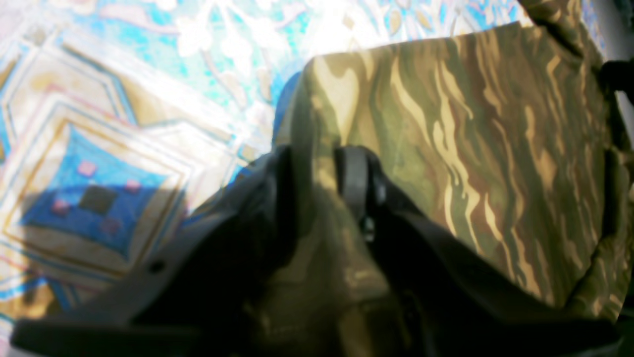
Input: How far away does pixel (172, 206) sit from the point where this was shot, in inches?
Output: 5in
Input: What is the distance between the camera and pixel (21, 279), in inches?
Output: 4in
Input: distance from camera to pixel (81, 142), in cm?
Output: 10cm
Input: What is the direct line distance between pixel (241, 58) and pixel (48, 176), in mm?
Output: 96mm
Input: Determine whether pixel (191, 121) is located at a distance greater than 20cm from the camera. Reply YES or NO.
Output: NO
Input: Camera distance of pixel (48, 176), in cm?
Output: 10cm
